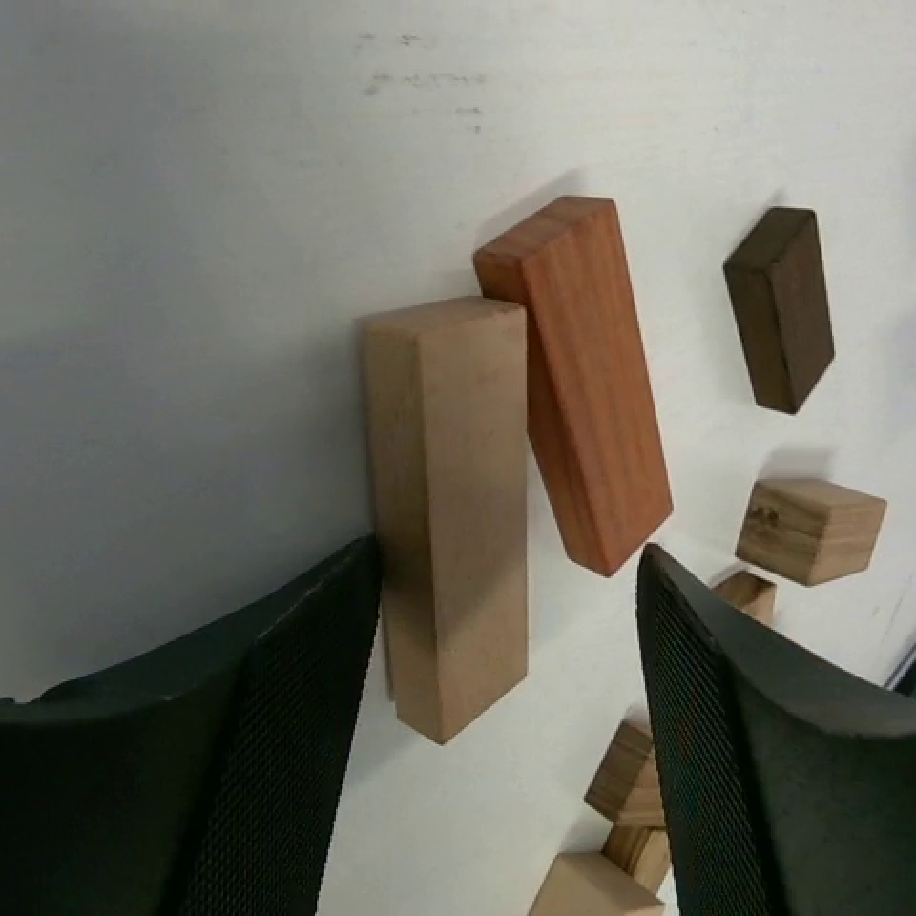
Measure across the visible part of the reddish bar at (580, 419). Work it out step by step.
Physical span ≈ 8.9 cm
Edges: (540, 211), (611, 574)
Apparent span = √((611 − 540)² + (574 − 211)²) = 370 px
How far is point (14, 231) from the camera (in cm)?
9.5
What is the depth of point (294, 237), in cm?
12.2
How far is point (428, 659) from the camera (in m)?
0.15
